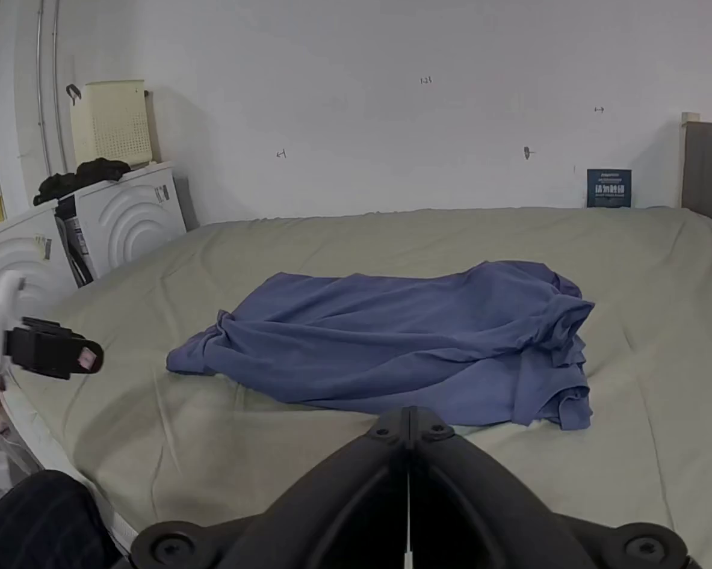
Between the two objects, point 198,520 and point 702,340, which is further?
point 702,340

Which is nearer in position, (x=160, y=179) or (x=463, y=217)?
(x=463, y=217)

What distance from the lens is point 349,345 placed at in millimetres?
468

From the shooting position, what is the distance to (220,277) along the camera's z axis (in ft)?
2.742

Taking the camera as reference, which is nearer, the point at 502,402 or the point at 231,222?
the point at 502,402

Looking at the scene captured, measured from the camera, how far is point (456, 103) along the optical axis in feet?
3.403

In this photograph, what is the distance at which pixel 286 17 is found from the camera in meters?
1.095

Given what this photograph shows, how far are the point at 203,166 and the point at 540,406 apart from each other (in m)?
1.745

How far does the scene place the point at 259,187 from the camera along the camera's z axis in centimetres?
148.3

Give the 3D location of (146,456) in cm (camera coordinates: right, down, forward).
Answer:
(-26.0, 20.7, 33.7)

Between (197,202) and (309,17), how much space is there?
3.505 ft

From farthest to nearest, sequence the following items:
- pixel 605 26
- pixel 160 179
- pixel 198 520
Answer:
pixel 160 179 → pixel 605 26 → pixel 198 520

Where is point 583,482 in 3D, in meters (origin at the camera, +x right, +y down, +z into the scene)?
(0.191, 0.179, 0.222)

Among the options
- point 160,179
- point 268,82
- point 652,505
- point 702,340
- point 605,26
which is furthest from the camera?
point 160,179

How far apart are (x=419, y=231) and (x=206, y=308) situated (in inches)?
22.94

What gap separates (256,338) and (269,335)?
0.022 m

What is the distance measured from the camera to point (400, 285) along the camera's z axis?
61.3 centimetres

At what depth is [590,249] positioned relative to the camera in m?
0.613

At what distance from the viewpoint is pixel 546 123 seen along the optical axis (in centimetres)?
94.9

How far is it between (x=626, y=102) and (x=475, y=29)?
1.920 feet

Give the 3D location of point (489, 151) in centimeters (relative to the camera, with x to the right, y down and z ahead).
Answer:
(45.6, -46.6, 107.0)

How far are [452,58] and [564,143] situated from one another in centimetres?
49.4

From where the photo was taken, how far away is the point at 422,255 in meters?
0.747
